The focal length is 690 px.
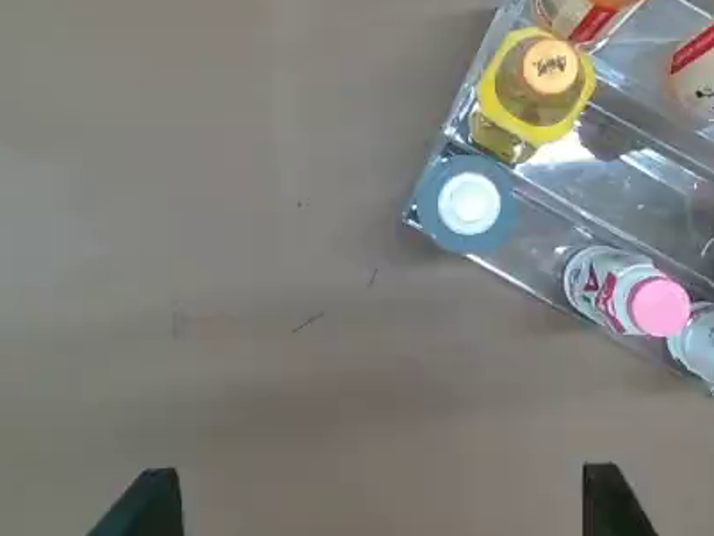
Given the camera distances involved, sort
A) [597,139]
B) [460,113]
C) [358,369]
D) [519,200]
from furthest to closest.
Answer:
[358,369], [519,200], [597,139], [460,113]

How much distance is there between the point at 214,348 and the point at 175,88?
0.25 metres

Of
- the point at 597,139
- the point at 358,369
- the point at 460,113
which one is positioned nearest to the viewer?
the point at 460,113

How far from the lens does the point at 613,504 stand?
117 millimetres

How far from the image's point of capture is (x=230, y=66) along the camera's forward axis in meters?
0.66

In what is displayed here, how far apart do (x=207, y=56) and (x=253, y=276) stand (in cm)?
21.6

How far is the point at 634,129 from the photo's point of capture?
53.8 centimetres

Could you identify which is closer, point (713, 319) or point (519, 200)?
point (713, 319)

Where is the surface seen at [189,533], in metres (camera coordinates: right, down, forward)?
(-0.160, 0.256, 0.700)

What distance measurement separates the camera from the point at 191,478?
69.6cm

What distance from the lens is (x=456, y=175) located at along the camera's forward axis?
1.431 ft

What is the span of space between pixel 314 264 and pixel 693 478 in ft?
1.36

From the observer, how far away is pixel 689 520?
638mm

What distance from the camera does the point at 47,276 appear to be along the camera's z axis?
701 millimetres

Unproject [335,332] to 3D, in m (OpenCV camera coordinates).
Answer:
(-0.019, 0.060, 0.668)

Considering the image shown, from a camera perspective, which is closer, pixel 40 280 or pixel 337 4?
pixel 337 4

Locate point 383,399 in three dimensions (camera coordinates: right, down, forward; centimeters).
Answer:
(2.7, 12.5, 66.7)

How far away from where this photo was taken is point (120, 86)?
26.68 inches

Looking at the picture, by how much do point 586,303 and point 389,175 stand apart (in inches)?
8.59

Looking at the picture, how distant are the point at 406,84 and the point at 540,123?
0.29m

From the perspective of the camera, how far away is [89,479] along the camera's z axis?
70.9 centimetres

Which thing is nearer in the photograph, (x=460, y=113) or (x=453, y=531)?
(x=460, y=113)

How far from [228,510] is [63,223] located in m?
0.32
